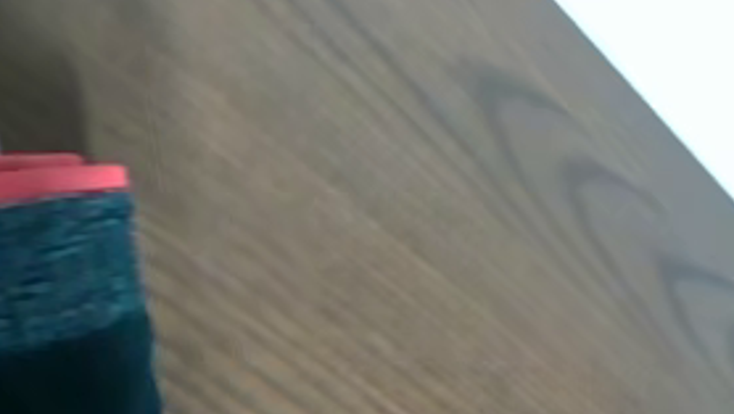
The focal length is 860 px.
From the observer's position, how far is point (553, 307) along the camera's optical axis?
19.34 inches

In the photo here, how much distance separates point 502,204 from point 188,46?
20.4 centimetres

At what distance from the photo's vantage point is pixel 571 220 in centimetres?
51.7

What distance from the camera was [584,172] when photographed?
1.755 feet

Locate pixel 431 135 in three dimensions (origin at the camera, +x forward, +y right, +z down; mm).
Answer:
(446, 33, -37)

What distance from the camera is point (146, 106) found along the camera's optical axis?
0.336 m

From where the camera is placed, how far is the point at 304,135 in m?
0.388

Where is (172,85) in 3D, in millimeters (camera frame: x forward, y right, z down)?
(345, -80, -50)

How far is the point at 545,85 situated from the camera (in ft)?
1.712

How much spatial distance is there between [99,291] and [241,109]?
166 millimetres

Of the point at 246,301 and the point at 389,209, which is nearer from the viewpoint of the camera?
the point at 246,301

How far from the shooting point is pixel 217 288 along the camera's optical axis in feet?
1.135

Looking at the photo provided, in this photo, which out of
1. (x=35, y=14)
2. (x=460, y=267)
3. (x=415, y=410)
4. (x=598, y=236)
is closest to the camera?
(x=35, y=14)

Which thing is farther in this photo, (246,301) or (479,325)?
(479,325)

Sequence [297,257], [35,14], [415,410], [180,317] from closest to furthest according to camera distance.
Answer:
[35,14]
[180,317]
[297,257]
[415,410]

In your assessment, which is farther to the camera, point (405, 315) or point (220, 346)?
point (405, 315)

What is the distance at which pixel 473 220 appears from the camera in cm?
45.8

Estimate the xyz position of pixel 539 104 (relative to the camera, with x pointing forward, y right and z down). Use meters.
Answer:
(0.515, 0.102, -0.062)

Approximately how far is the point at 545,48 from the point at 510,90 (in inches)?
2.00

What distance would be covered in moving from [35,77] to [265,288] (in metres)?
0.126

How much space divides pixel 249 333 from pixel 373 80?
144 mm

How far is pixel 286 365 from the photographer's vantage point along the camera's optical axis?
0.363 m

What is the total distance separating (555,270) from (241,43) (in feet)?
0.761
